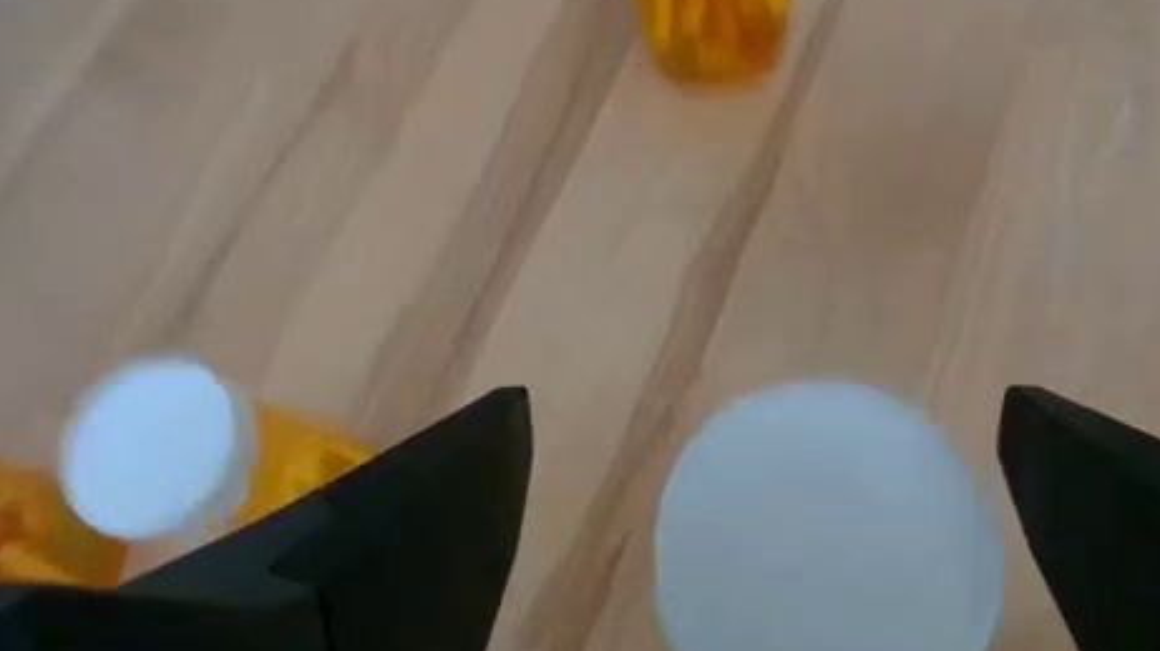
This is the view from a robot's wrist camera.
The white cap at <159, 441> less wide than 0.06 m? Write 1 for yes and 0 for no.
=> 1
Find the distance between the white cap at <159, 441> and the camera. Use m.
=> 0.120 m, roughly.
